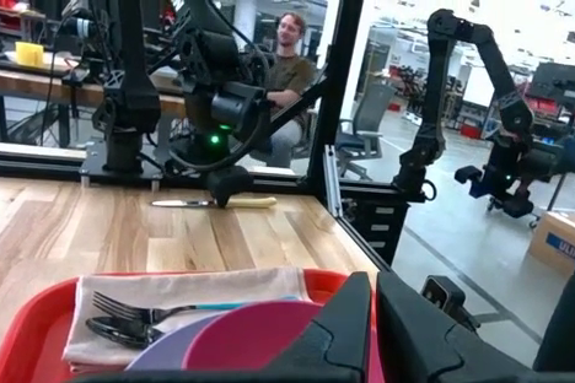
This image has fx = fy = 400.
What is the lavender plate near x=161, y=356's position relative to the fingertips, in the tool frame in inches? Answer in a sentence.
You'd move 6.1 inches to the left, 6.1 inches down and 6.6 inches forward.
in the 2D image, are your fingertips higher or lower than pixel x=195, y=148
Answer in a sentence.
The fingertips are lower in the 2D image.
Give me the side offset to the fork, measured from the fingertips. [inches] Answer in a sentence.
It comes to 7.9 inches to the left.
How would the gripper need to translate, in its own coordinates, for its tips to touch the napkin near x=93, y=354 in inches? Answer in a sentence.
It needs 8.5 inches to the left, 6.2 inches down and 6.8 inches forward.
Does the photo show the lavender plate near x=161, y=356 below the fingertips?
Yes.
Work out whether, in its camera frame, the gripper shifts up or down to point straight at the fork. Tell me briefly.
Down from the camera's view.
